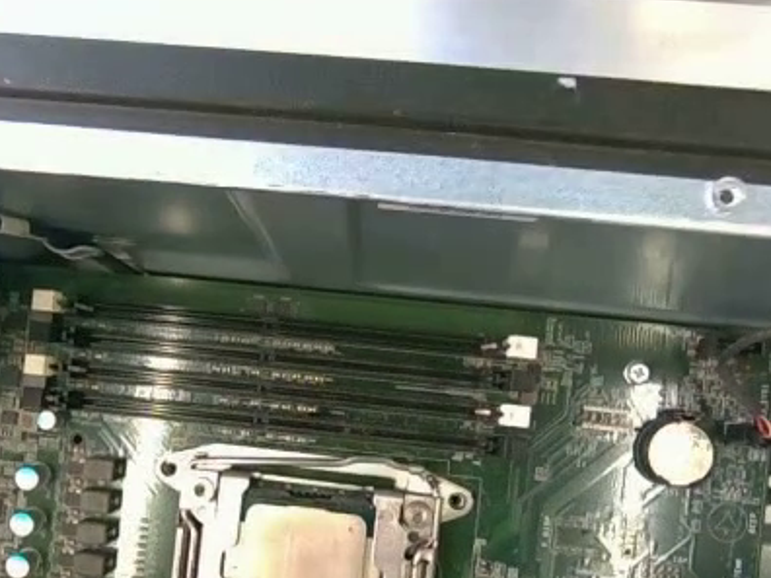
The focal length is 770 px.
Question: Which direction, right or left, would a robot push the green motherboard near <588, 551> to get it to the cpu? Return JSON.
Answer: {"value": "left"}

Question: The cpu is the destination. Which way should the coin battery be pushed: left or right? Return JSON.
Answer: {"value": "left"}

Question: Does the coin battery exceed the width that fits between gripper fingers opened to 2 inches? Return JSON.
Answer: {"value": false}

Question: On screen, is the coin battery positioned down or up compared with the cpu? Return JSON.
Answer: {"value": "up"}

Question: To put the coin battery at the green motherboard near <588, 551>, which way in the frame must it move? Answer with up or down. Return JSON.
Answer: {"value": "down"}

